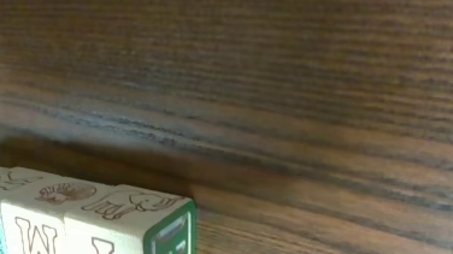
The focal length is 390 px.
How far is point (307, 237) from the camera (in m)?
0.120
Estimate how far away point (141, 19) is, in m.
0.127
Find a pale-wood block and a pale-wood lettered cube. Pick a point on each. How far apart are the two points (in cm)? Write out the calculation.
Pale-wood block: pixel (35, 208), depth ≈ 12.7 cm
Pale-wood lettered cube: pixel (131, 234), depth ≈ 11.1 cm
Gap in the image plane ≈ 3.6 cm
Depth gap = 12.7 - 11.1 = 1.6 cm
Distance = sqrt(gap in the image plane^2 + depth gap^2) = sqrt(3.6^2 + 1.6^2) = 3.9 cm
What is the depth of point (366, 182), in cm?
10.8
